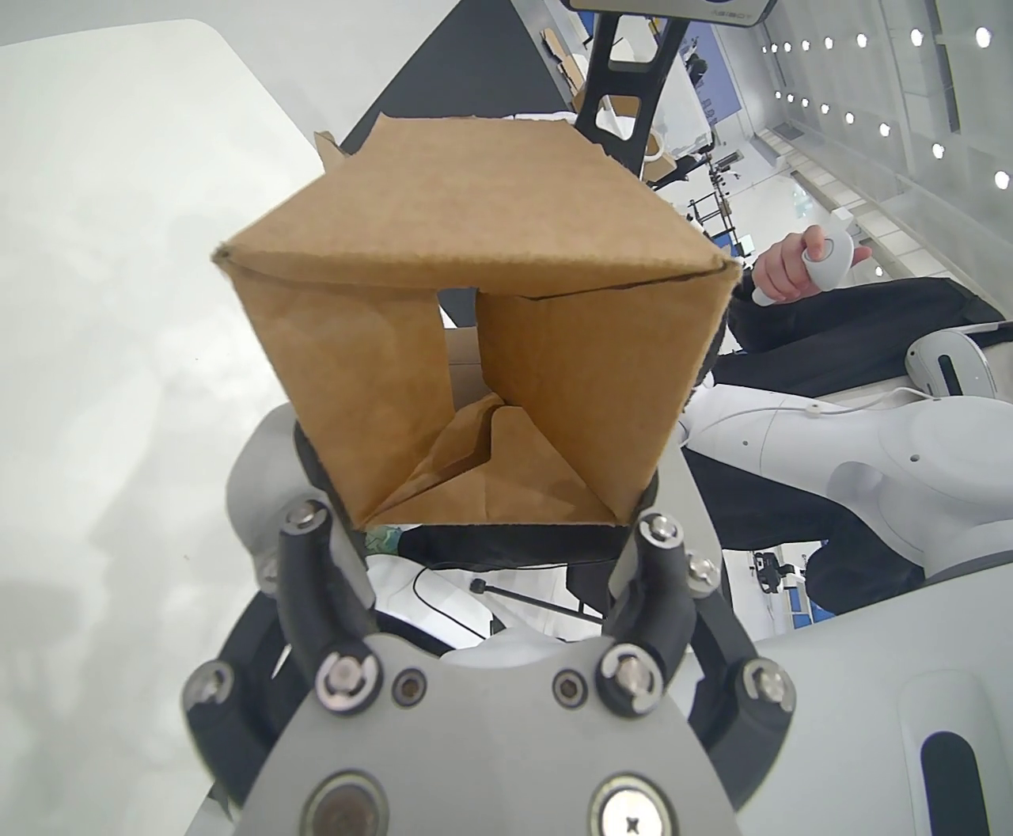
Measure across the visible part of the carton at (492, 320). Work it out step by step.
True size ~ 8.0 cm
Opposite edges: (251, 323), (718, 319)
Size in the image = sqrt((718 - 251)**2 + (323 - 319)**2) = 467 px
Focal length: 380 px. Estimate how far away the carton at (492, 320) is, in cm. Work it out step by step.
Depth = focal length * true size / size in the image = 380 * 8.0 / 467 = 6.5 cm
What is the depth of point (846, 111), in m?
4.604
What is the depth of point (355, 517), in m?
0.103
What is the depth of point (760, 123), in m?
5.486
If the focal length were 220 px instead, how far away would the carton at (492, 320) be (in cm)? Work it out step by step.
Depth = focal length * true size / size in the image = 220 * 8.0 / 467 = 3.8 cm
